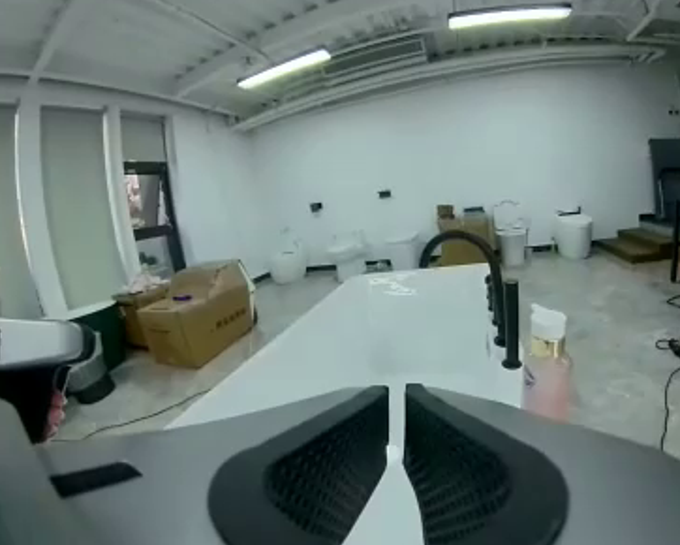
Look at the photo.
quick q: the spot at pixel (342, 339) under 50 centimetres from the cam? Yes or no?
no
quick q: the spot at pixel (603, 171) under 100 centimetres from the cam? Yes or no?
no
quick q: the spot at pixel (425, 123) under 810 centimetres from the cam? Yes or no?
yes
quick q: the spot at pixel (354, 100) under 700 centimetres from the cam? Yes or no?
yes
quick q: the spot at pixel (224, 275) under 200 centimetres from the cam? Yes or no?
no
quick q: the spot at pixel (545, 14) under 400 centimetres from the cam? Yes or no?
yes
